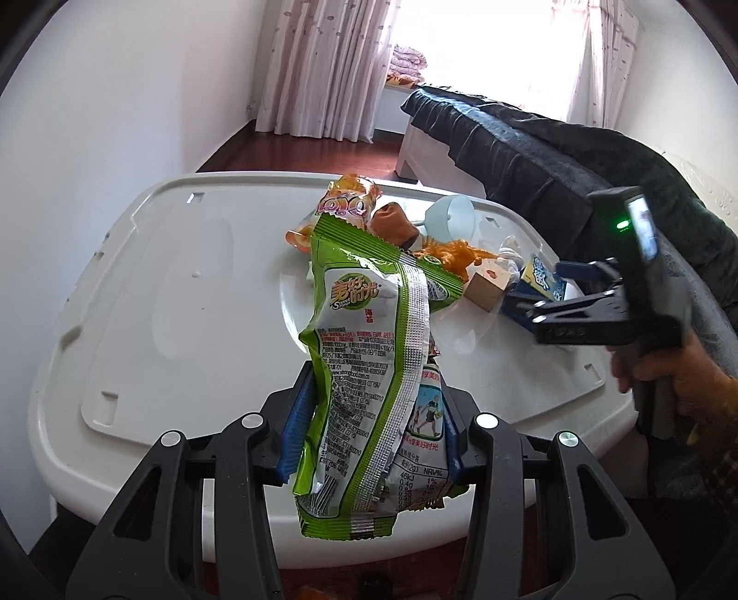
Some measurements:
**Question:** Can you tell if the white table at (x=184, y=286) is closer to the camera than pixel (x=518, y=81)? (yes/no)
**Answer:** yes

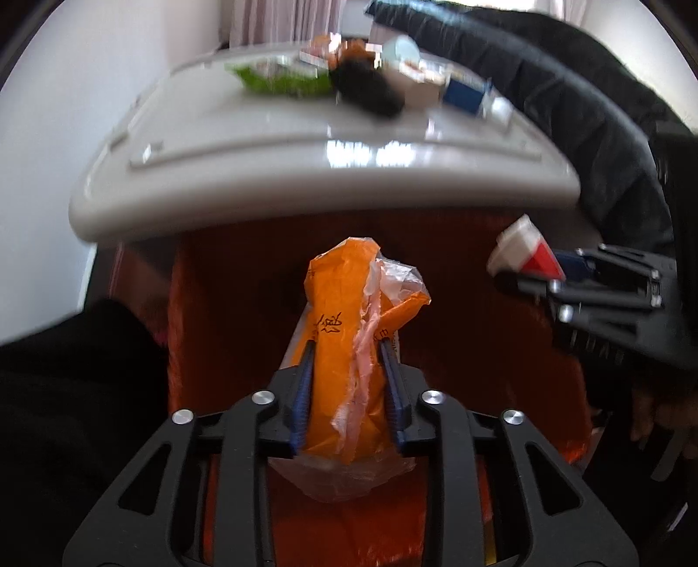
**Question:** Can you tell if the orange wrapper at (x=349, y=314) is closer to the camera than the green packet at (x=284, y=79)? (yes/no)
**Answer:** yes

